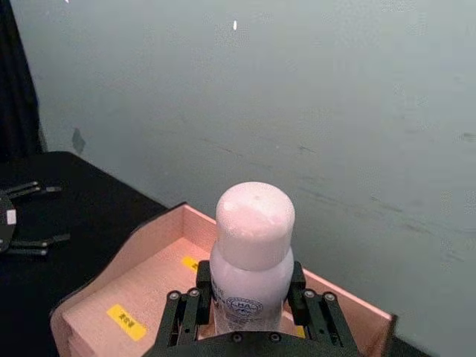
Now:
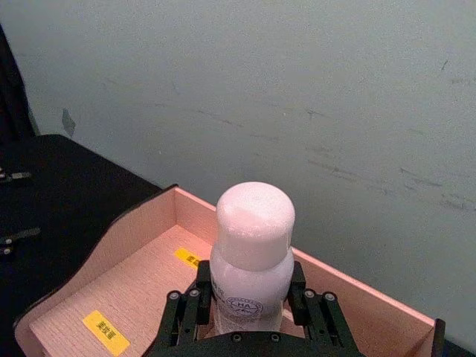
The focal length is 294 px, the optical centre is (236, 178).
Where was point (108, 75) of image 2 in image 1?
[123, 102]
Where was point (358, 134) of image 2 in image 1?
[338, 167]
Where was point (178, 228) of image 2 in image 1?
[184, 240]
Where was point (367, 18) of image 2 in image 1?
[345, 79]
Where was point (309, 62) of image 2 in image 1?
[300, 107]
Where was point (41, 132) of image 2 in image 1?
[48, 149]
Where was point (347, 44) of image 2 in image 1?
[330, 97]
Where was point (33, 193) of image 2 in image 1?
[46, 205]
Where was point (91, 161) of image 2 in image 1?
[98, 178]
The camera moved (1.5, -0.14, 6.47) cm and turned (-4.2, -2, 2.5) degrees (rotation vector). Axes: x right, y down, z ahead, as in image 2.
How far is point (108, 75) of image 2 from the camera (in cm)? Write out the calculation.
Same point in image 1: (123, 102)
Lens distortion: small
With the camera's turn undone = (123, 102) rotated by (4.2, 2, -2.5) degrees = (129, 85)
Shift in x = 129 - 108 = 21 px
Pixels from centre = 129 - 236 = -107 px
Depth = (focal length × move right - pixels from centre × move ahead) / shift = (294 × 1.5 - (-107) × 6.47) / 21 = (441 - (-692.29)) / 21 = 1133.29 / 21 = 54.0 cm
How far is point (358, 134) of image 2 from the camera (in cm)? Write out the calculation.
Same point in image 1: (338, 167)
Lens distortion: small
With the camera's turn undone = (338, 167) rotated by (4.2, 2, -2.5) degrees = (349, 140)
Shift in x = 349 - 358 = -9 px, too small to triangulate
Depth ≈ 31.0 cm
